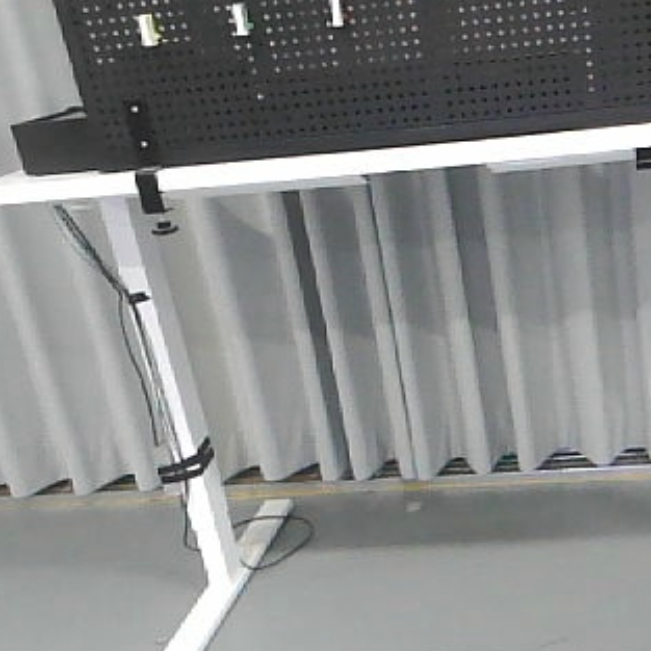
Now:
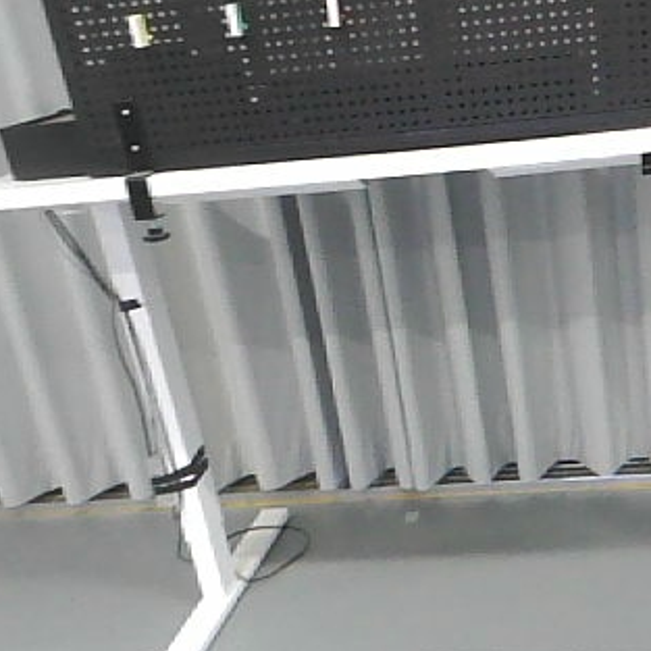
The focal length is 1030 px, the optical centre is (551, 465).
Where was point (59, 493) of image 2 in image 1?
[66, 485]
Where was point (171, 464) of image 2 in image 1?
[178, 454]
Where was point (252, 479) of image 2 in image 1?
[256, 470]
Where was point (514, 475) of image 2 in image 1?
[514, 466]
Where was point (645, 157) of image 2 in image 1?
[639, 151]
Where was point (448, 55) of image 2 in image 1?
[448, 53]
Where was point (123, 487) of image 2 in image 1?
[130, 478]
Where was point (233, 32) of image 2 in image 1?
[240, 31]
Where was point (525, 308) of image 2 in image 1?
[523, 302]
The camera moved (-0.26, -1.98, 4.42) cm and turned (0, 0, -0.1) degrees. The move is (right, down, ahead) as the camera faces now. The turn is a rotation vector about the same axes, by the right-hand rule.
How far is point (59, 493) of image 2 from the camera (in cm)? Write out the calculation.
Same point in image 1: (66, 485)
Lens distortion: small
With the camera's turn undone = (66, 485) rotated by (0, 0, 0.1) degrees = (66, 484)
Shift in y = 484 − 493 = -9 px, too small to triangulate
Depth ≈ 247.1 cm
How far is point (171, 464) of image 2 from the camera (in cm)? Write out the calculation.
Same point in image 1: (178, 454)
Lens distortion: small
With the camera's turn undone = (178, 454) rotated by (0, 0, 0.1) degrees = (178, 453)
Shift in y = 453 − 464 = -11 px
Pixels from centre = 453 − 465 = -12 px
Depth = (focal length × move down − pixels from centre × move ahead) ÷ shift = (1030 × (-1.98) − (-12) × 4.42) ÷ (-11) = (-2039.4 − (-53.04)) ÷ (-11) = -1986.36 ÷ (-11) = 180.6 cm
